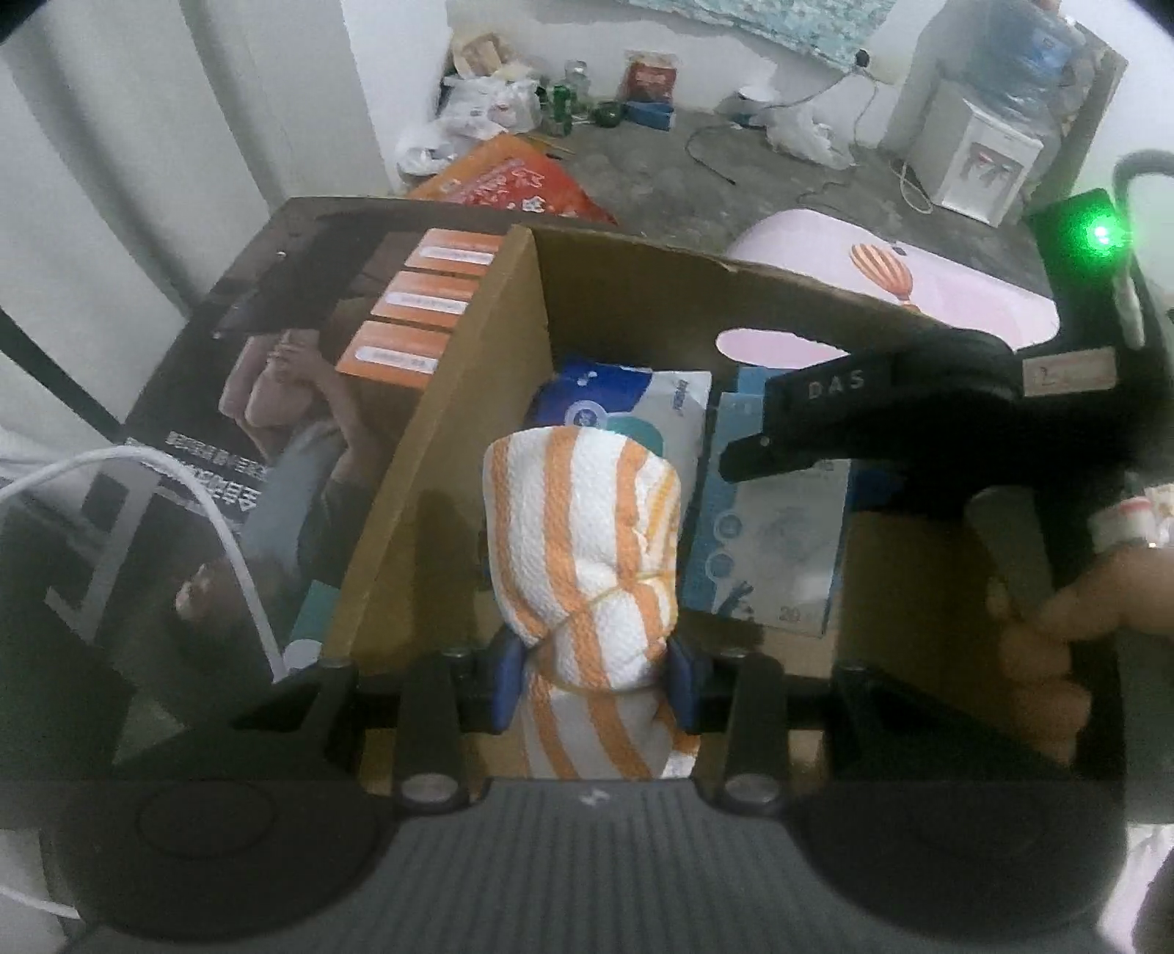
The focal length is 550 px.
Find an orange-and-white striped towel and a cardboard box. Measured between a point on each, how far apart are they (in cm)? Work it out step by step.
Orange-and-white striped towel: at (585, 511), depth ≈ 12.3 cm
Cardboard box: at (560, 293), depth ≈ 26.4 cm
Offset in the image plane ≈ 10.7 cm
Depth offset = 26.4 - 12.3 = 14.1 cm
Total distance = sqrt(offset in the image plane^2 + depth offset^2) = sqrt(10.7^2 + 14.1^2) = 17.7 cm
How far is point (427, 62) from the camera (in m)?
1.012
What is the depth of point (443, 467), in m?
0.198
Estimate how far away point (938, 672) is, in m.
0.246
